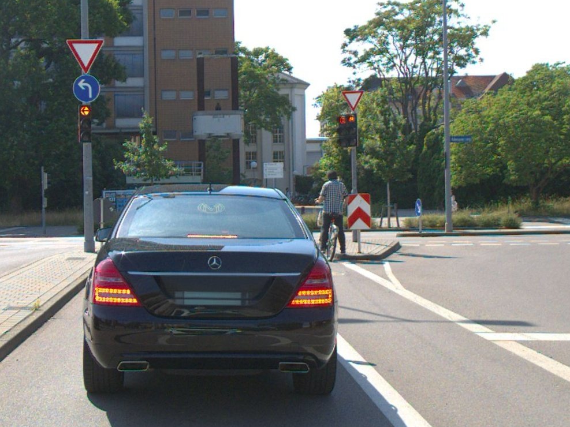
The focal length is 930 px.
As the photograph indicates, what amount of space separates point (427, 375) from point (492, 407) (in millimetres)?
1145

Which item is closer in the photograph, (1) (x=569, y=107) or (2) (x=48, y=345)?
(2) (x=48, y=345)

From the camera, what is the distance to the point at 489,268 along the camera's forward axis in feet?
60.0

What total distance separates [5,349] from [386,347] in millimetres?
3621

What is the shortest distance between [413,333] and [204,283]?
466 centimetres

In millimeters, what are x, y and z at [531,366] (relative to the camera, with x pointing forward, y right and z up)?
(8314, 2128, -1263)

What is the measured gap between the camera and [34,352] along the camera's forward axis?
8.52m

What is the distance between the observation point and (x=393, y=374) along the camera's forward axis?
7.90 m

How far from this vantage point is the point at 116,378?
6.63 metres

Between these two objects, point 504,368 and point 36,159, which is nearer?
point 504,368

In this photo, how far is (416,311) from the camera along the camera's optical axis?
11917 mm

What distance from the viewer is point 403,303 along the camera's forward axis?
41.7 feet

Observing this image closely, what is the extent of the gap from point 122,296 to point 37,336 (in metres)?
3.78

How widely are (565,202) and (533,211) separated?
5.07 m

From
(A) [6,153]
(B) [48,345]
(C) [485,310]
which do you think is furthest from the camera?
(A) [6,153]

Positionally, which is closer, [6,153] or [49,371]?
[49,371]

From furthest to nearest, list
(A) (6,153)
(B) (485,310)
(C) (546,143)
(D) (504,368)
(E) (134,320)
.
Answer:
1. (A) (6,153)
2. (C) (546,143)
3. (B) (485,310)
4. (D) (504,368)
5. (E) (134,320)

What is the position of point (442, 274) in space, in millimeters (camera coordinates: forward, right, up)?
(17079, 2818, -1036)

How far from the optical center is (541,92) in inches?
2039

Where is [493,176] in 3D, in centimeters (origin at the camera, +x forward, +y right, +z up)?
(6293, 1372, 234)

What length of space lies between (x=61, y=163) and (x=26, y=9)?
31.4 ft

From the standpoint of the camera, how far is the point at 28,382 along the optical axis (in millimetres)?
7142

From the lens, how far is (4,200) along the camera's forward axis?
226ft
